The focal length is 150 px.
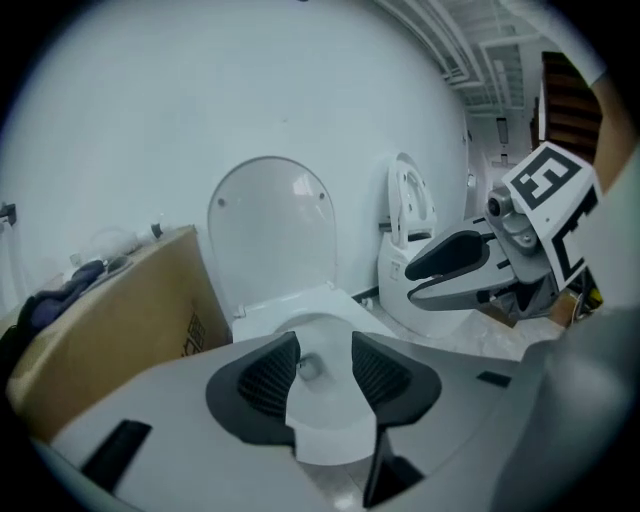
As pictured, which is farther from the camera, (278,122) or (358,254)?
(358,254)

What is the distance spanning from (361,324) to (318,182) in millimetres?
411

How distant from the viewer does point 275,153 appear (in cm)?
51.2

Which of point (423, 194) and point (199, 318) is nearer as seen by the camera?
point (199, 318)

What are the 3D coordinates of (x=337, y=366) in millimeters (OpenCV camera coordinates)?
(50, 369, 439)

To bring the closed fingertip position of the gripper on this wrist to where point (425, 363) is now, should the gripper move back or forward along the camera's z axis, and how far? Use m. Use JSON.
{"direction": "back", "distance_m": 0.061}

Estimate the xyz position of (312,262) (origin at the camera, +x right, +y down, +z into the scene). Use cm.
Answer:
(-3.1, 1.8, 45.6)

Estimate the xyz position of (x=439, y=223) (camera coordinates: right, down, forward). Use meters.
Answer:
(1.266, -0.358, 1.381)

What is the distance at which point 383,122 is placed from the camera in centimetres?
69.7

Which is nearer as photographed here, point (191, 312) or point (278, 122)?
point (191, 312)

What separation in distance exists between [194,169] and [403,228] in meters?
0.92

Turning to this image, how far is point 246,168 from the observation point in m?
0.32

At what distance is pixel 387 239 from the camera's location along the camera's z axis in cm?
82.9

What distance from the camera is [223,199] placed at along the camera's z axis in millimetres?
306

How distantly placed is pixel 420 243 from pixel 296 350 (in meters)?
0.88

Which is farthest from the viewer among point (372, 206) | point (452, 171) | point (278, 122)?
point (452, 171)

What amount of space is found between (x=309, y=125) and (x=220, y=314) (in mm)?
853

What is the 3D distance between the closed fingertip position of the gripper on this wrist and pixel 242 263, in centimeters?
32.8

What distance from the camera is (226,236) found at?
32.6cm

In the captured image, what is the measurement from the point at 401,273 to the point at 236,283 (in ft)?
2.39

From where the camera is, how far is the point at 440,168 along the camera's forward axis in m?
1.15

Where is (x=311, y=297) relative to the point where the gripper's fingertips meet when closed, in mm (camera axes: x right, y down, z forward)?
(-41, 69, 331)

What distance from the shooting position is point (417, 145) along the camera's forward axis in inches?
35.27

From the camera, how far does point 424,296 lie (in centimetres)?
12.4

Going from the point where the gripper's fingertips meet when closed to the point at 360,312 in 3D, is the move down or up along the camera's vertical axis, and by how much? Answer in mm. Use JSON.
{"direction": "down", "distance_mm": 105}

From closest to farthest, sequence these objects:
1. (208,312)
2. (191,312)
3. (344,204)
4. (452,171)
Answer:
(191,312) → (208,312) → (344,204) → (452,171)

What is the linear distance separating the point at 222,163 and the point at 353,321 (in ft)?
2.21
